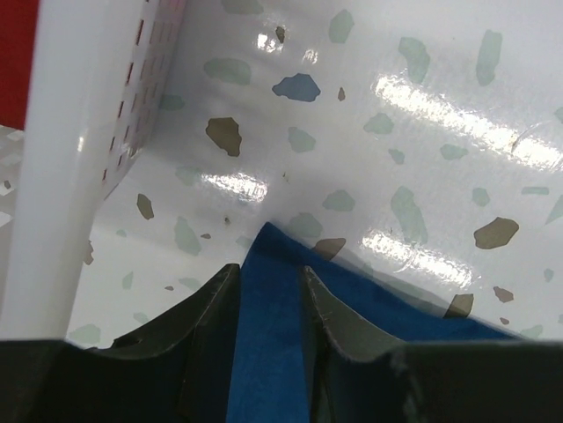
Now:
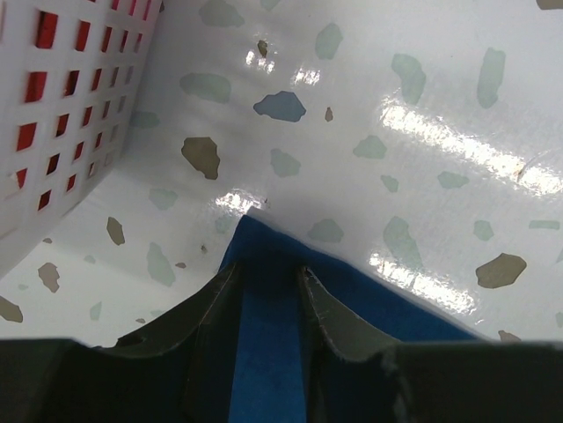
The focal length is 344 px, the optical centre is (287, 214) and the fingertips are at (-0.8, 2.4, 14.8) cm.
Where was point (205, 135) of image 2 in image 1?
[227, 115]
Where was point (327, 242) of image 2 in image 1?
[340, 211]
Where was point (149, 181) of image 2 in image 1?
[175, 160]
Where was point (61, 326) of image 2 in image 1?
[95, 296]
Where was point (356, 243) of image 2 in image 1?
[367, 211]
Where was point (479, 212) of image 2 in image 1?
[477, 181]
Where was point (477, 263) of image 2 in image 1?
[475, 226]
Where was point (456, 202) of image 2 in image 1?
[456, 172]
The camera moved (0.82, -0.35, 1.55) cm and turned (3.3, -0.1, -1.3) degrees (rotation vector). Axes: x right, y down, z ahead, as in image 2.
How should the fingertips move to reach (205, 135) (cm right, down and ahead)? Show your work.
In image 1: (227, 115)
Lens distortion: small
With the camera's turn undone = (227, 115) rotated by (-3.3, 0.1, 1.3) degrees = (231, 135)
Disparity in x = 231 − 205 = 26 px
Pixels from centre = 231 − 287 = -56 px
Depth = (focal length × move right − pixels from centre × move ahead) / disparity = (344 × 0.82 − (-56) × 1.55) / 26 = (282.08 − (-86.8)) / 26 = 368.88 / 26 = 14.2 cm
Right of the camera = (x − centre x) × depth / focal length = (205 − 287) × 14.2 / 344 = -3.4 cm
Down from the camera = (y − centre y) × depth / focal length = (135 − 214) × 14.2 / 344 = -3.3 cm
Offset = (right, down, depth) − fingertips = (-3.4, -3.3, 14.2) − (-0.8, 2.4, 14.8) = (-2.6, -5.7, -0.6) cm
Is that point where the fingertips would close? no
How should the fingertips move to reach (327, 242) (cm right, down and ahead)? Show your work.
In image 1: (340, 211)
Lens distortion: small
With the camera's turn undone = (340, 211) rotated by (-3.3, 0.1, 1.3) degrees = (341, 232)
Disparity in x = 341 − 327 = 14 px
Pixels from centre = 341 − 287 = 54 px
Depth = (focal length × move right − pixels from centre × move ahead) / disparity = (344 × 0.82 − 54 × 1.55) / 14 = (282.08 − 83.7) / 14 = 198.38 / 14 = 14.2 cm
Right of the camera = (x − centre x) × depth / focal length = (327 − 287) × 14.2 / 344 = 1.7 cm
Down from the camera = (y − centre y) × depth / focal length = (242 − 214) × 14.2 / 344 = 1.2 cm
Offset = (right, down, depth) − fingertips = (1.7, 1.2, 14.2) − (-0.8, 2.4, 14.8) = (2.5, -1.2, -0.6) cm
Is that point where the fingertips would close? maybe
